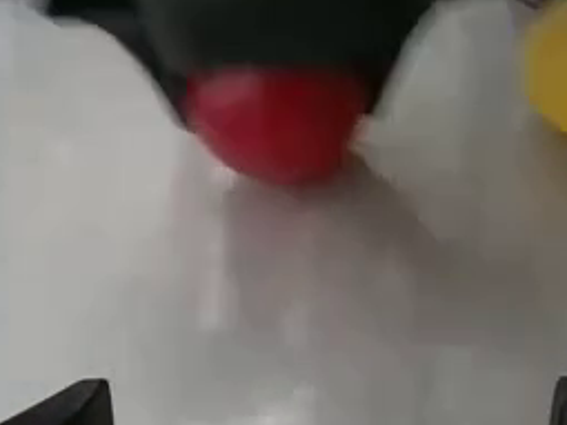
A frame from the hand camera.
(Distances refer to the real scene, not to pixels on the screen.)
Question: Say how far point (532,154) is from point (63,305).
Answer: Approximately 18.1cm

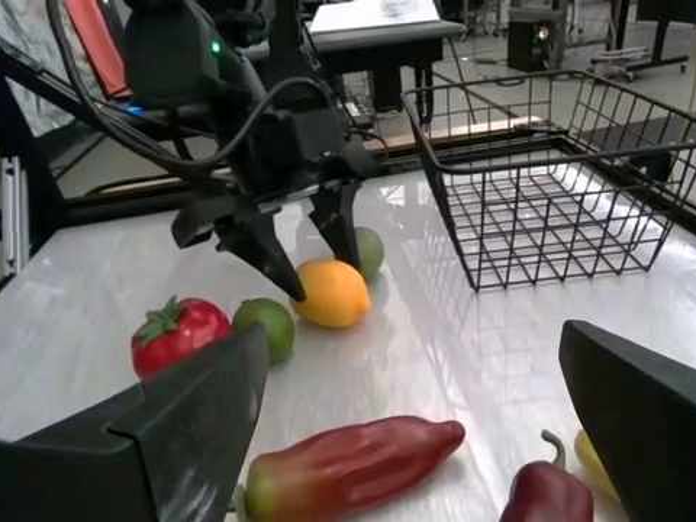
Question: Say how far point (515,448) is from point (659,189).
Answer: Approximately 37.4cm

